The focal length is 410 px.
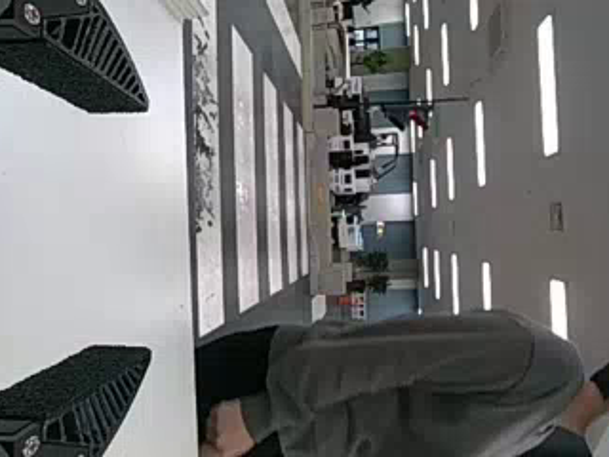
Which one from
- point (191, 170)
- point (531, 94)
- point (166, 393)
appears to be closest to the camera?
point (166, 393)

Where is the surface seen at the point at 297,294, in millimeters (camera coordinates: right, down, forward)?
(-92, 879, 5548)

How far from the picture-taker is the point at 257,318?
3.652 metres

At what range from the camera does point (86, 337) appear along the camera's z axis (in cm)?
39.1

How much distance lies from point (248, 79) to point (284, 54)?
73.65 inches

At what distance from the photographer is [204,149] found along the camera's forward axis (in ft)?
8.544

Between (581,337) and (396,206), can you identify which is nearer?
(581,337)

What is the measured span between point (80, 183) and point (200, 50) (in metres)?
2.486

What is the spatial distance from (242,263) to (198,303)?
87.9 centimetres

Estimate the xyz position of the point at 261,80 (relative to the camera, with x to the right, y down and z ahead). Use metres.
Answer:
(-0.420, -1.443, 4.022)

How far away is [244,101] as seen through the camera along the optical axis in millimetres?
3478

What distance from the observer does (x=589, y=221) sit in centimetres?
322.5

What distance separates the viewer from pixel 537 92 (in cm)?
415.6

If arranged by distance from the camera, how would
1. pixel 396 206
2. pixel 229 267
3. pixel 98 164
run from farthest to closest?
pixel 396 206, pixel 229 267, pixel 98 164

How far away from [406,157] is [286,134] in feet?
21.461

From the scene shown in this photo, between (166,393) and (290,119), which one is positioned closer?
(166,393)

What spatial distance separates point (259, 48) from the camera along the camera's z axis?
401.7 cm

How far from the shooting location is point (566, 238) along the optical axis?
142.35 inches

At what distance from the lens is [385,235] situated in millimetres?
11220

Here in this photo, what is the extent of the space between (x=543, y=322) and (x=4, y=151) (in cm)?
477.1

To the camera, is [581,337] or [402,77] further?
[402,77]

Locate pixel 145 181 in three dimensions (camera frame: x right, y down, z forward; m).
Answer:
(-0.195, -0.057, 0.505)

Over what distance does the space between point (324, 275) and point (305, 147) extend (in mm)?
2139
